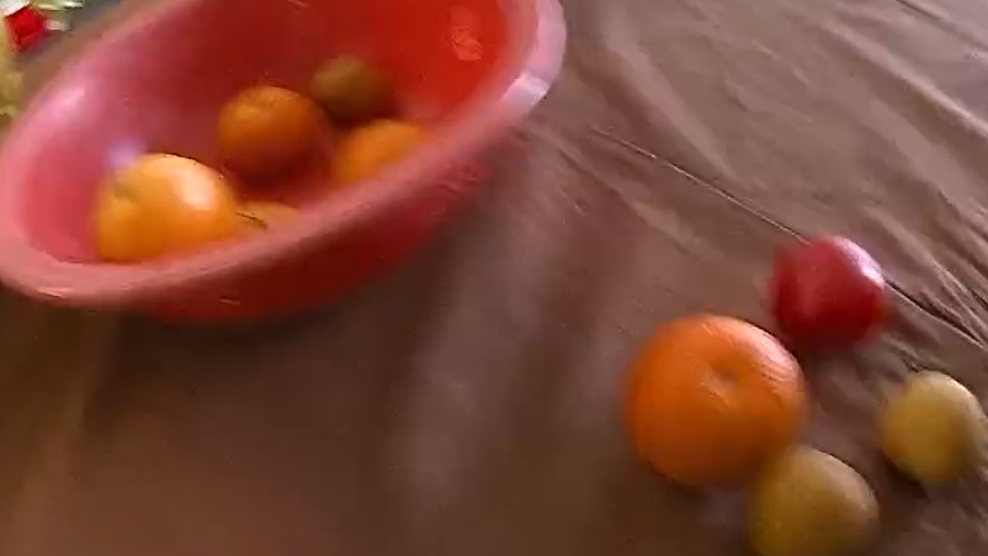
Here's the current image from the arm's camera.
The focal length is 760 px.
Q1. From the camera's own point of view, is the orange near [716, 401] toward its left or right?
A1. Right.

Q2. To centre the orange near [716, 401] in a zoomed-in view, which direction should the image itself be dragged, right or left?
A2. Left.

